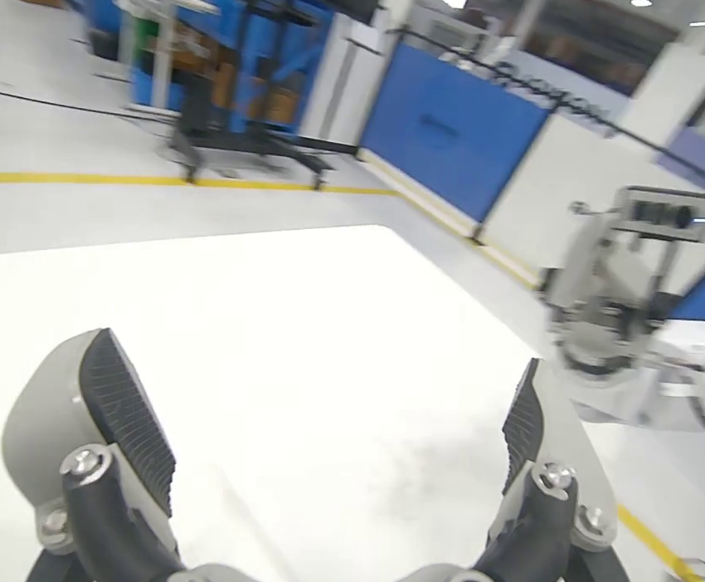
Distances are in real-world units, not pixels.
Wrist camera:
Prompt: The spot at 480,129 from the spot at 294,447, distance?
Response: 3.24 m

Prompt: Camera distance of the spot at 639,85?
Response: 5.05 m

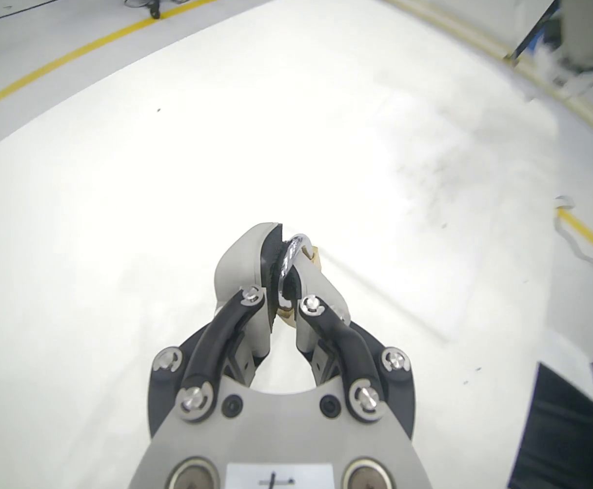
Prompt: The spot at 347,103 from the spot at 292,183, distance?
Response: 0.17 m

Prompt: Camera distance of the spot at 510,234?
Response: 0.29 m

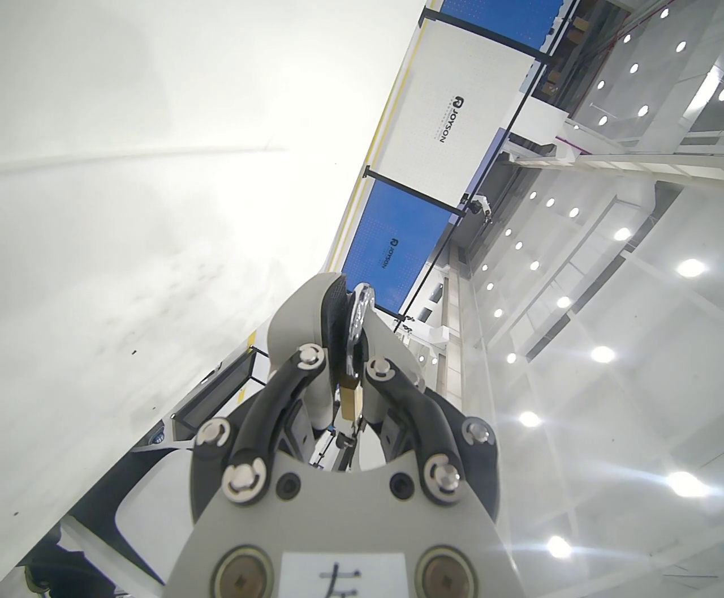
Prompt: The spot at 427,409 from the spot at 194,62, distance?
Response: 0.21 m

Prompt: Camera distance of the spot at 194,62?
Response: 0.14 m

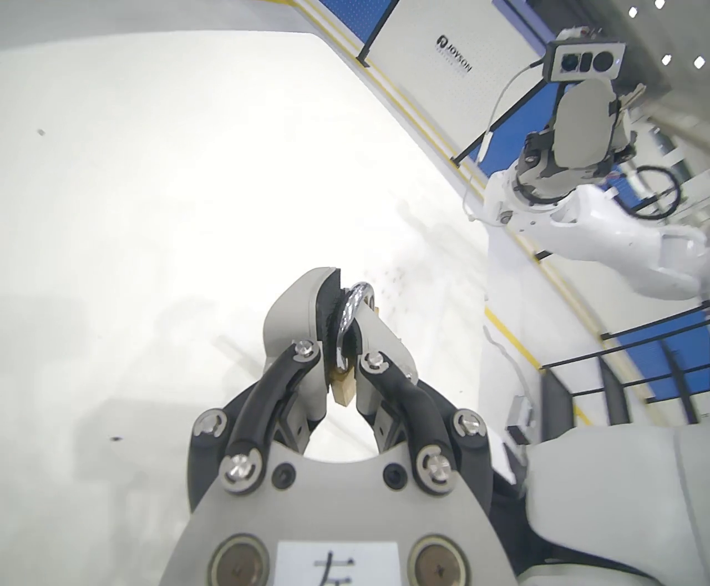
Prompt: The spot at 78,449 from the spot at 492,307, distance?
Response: 2.22 m

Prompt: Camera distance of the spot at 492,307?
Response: 1.97 m

